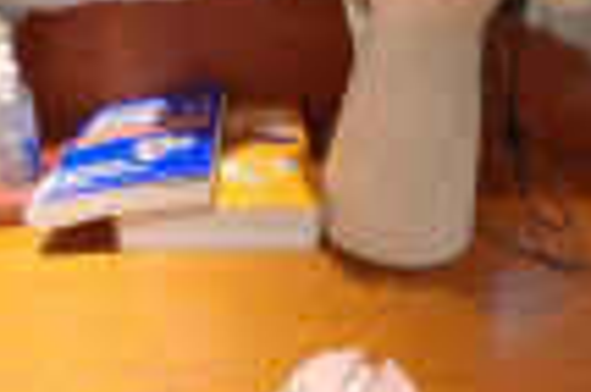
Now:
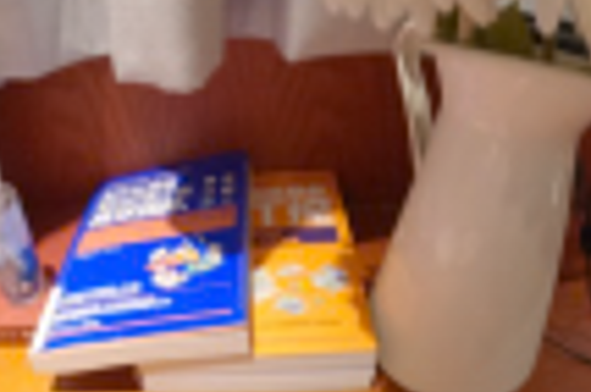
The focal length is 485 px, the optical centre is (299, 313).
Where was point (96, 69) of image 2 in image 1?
[104, 10]
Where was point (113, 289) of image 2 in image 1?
[102, 164]
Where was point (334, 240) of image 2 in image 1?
[291, 143]
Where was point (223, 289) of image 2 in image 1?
[193, 159]
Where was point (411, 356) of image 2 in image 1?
[350, 221]
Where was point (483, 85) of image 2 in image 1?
out of view
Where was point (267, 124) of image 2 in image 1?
[243, 61]
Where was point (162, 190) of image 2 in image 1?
[151, 108]
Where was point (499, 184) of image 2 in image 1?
[412, 59]
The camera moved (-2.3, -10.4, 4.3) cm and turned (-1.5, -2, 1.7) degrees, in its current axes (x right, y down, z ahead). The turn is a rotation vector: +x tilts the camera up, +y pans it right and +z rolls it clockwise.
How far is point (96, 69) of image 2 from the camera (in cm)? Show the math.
In image 1: (104, 10)
Lens distortion: too large to triangulate
Depth ~ 34.0 cm
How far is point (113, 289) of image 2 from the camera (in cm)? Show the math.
In image 1: (102, 164)
Lens distortion: too large to triangulate
Depth ~ 29.9 cm
